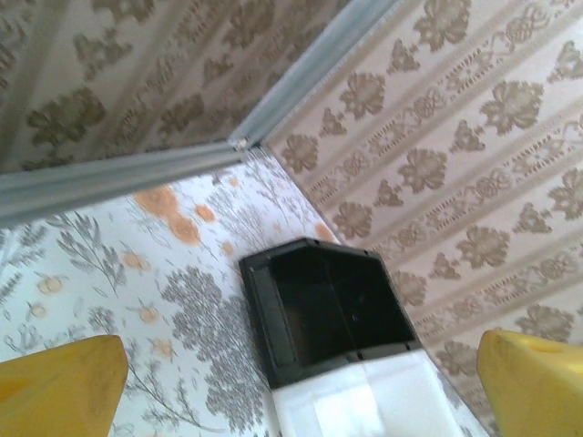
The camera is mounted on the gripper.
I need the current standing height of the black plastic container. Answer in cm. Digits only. 8
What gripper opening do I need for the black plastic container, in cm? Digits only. 12
